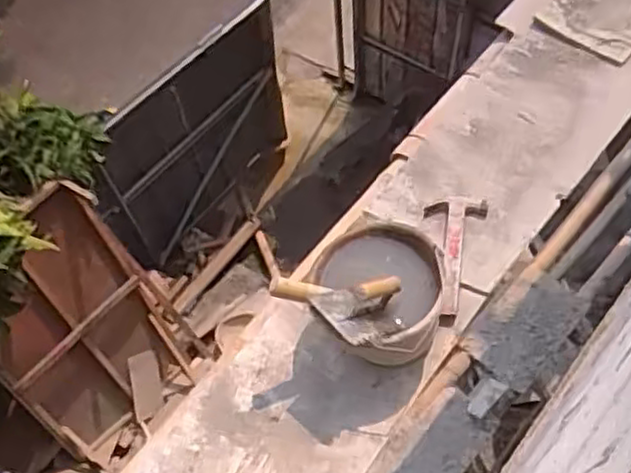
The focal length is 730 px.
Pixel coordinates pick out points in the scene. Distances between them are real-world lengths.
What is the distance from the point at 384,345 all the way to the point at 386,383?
0.149 metres

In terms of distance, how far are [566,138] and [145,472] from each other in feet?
3.381

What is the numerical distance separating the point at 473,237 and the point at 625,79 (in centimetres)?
54.2

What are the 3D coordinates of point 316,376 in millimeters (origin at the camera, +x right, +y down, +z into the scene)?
(3, 247, 1276)

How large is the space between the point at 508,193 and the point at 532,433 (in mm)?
895

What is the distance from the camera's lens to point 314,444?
1.214 m

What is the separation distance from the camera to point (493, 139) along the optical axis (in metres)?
1.539

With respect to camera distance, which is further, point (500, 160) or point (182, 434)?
point (500, 160)

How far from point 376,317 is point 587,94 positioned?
78.9 centimetres

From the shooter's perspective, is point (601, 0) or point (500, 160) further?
point (601, 0)

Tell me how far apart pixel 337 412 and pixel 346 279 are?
0.229 meters

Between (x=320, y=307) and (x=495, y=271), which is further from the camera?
(x=495, y=271)

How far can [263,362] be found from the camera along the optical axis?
51.75 inches

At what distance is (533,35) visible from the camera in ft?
5.402

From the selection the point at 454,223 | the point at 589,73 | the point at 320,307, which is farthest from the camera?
the point at 589,73

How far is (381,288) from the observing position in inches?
45.44

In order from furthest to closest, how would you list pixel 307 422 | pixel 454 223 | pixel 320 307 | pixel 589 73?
1. pixel 589 73
2. pixel 454 223
3. pixel 307 422
4. pixel 320 307

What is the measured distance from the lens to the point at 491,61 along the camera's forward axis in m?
1.634

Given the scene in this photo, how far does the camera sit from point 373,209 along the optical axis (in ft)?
4.851

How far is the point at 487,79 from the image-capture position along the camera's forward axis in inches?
63.24

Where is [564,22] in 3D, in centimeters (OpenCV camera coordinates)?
(55.8, -47.6, 164.1)

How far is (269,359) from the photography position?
1.317 meters

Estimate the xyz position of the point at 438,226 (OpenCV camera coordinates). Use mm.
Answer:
(240, -19, 1413)
